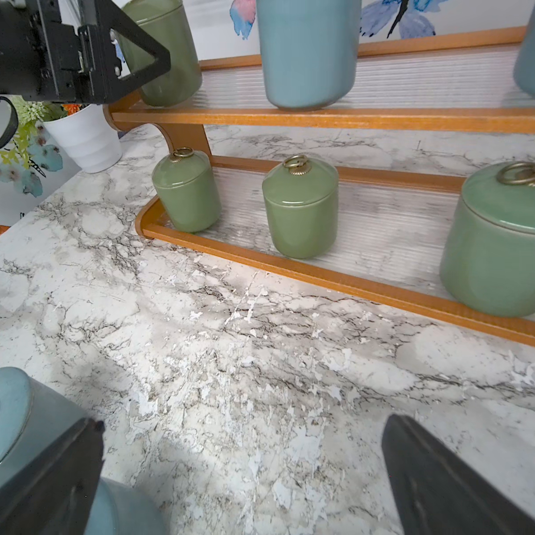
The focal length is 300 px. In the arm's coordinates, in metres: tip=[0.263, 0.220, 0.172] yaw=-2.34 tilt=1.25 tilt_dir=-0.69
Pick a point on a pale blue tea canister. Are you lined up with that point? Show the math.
Pale blue tea canister: pixel (9, 415)
Spot straight below the gripper: (295, 517)
Error right in the image ≈ -0.185 m
Error up in the image ≈ 0.045 m
Image right, in the arm's axes = (cos(yaw), sin(yaw)) = (cos(-2.34), sin(-2.34)) = (-0.696, -0.718)
Image up, in the arm's axes = (-sin(yaw), cos(yaw)) = (0.718, -0.696)
Move = error right × image right + error up × image up = -0.185 × (-0.696, -0.718) + 0.045 × (0.718, -0.696) = (0.161, 0.102) m
Target = tip + move = (0.263, 0.220) + (0.161, 0.102) = (0.424, 0.322) m
Length of the move = √(0.161² + 0.102²) = 0.191 m
Lined up (within 0.02 m)? 0.191 ≥ 0.02, so no
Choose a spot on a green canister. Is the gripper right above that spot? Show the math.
Green canister: pixel (532, 214)
Spot straight below the gripper: (295, 517)
Error right in the image ≈ 0.173 m
Error up in the image ≈ 0.126 m
Image right, in the arm's axes = (cos(yaw), sin(yaw)) = (cos(-2.34), sin(-2.34)) = (-0.696, -0.718)
Image up, in the arm's axes = (-sin(yaw), cos(yaw)) = (0.718, -0.696)
Move = error right × image right + error up × image up = 0.173 × (-0.696, -0.718) + 0.126 × (0.718, -0.696) = (-0.030, -0.212) m
Target = tip + move = (0.263, 0.220) + (-0.030, -0.212) = (0.233, 0.008) m
Length of the move = √((-0.030)² + (-0.212)²) = 0.214 m
Lined up (within 0.02 m)? 0.214 ≥ 0.02, so no
